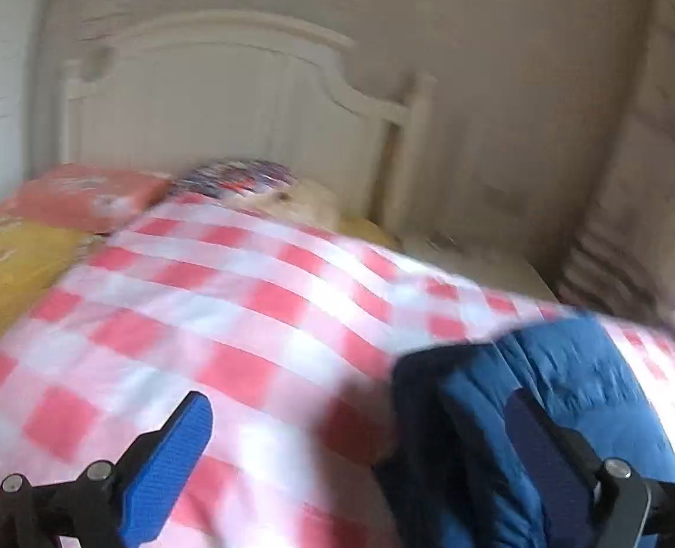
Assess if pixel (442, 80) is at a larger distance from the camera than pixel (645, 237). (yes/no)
Yes

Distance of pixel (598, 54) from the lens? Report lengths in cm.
About 90.0 cm

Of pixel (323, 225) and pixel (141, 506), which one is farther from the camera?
Pixel (323, 225)

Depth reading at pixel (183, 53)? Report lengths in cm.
About 110.1 cm

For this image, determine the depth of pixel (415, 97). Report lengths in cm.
About 108.6 cm

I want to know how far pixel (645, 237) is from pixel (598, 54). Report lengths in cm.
About 72.5 cm

